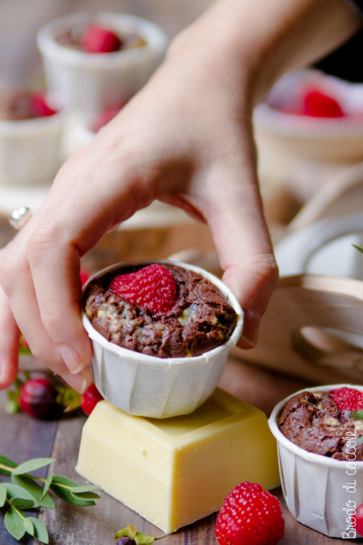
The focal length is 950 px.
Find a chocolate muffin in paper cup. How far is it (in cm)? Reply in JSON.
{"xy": [159, 341], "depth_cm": 33.2}
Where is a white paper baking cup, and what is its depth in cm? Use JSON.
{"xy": [155, 372], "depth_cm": 33.1}
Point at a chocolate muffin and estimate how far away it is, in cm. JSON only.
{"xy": [166, 324], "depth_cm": 33.7}
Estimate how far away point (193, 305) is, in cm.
34.9
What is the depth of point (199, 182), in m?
0.385
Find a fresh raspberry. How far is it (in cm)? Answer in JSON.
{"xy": [147, 288], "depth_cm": 34.6}
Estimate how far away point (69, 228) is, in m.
0.348
